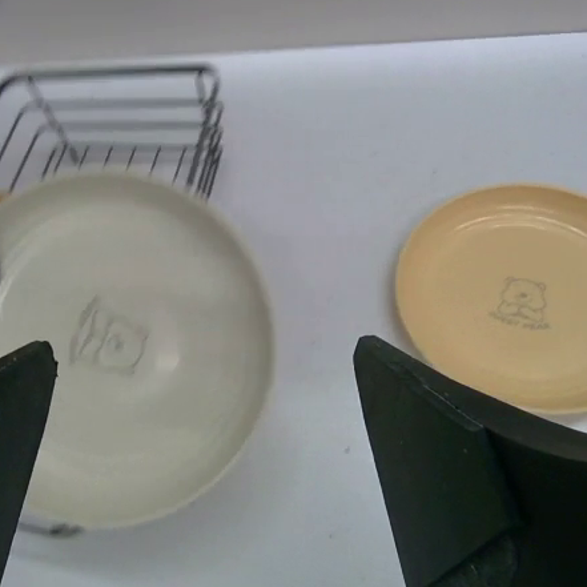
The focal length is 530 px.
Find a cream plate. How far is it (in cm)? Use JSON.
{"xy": [123, 272], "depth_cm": 30.6}
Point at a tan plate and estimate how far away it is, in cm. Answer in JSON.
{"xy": [522, 277], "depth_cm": 41.1}
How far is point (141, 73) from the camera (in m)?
0.615
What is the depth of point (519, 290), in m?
0.407
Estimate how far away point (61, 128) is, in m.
0.634
